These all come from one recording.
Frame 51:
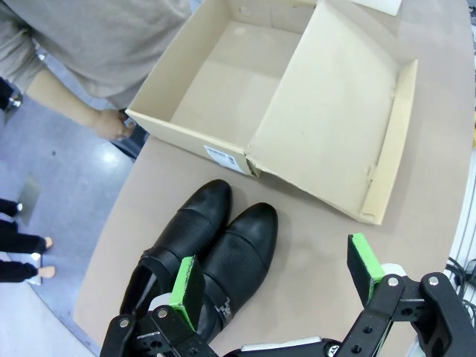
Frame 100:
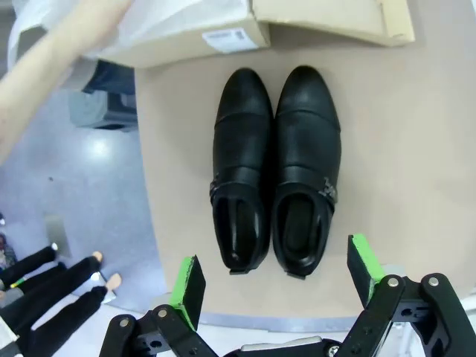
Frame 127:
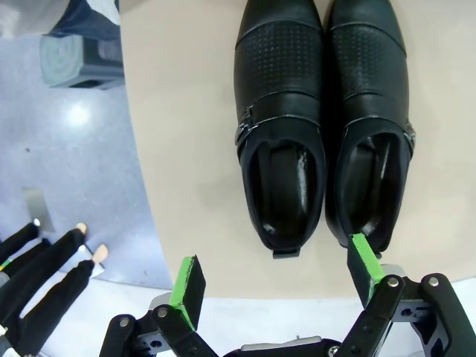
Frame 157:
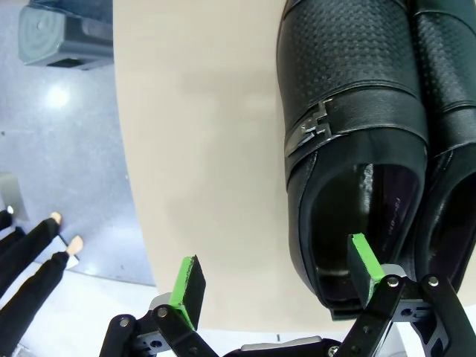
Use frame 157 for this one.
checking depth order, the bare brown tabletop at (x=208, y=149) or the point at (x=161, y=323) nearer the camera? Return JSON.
{"result": "point at (x=161, y=323)"}
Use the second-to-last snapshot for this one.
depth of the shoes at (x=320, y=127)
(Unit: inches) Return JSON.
{"result_in": 7.6}
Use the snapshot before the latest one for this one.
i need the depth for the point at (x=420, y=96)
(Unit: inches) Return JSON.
{"result_in": 9.5}
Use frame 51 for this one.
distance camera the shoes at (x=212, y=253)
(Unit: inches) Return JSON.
{"result_in": 15.0}
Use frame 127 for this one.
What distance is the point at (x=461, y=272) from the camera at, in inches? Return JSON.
{"result_in": 12.2}
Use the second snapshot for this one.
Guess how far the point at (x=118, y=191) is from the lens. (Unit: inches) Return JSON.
{"result_in": 59.9}
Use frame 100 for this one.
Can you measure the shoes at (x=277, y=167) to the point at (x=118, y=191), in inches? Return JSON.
{"result_in": 56.9}
